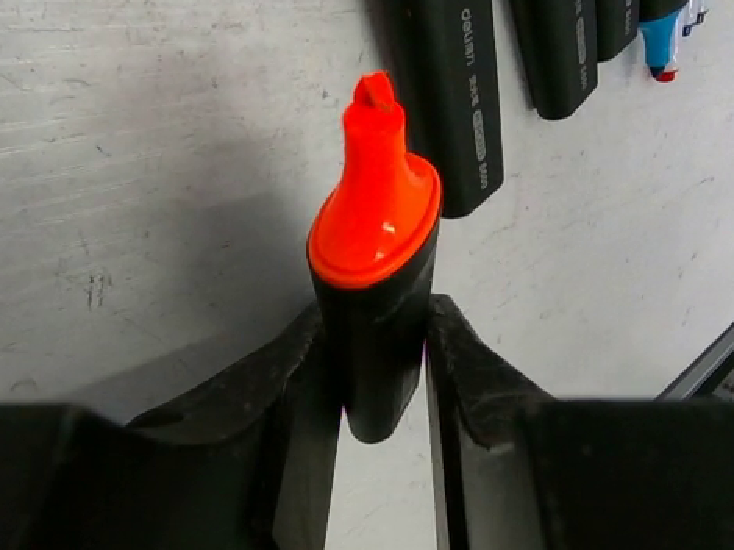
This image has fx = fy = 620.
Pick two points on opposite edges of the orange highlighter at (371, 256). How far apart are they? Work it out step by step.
Physical size ≈ 2.1 cm
Edges: (308, 249), (432, 264)
Apparent size = √((432 - 308)² + (264 - 249)²) = 125 px
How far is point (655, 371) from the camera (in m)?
0.377
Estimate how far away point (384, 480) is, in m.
0.197
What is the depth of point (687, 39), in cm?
24.6
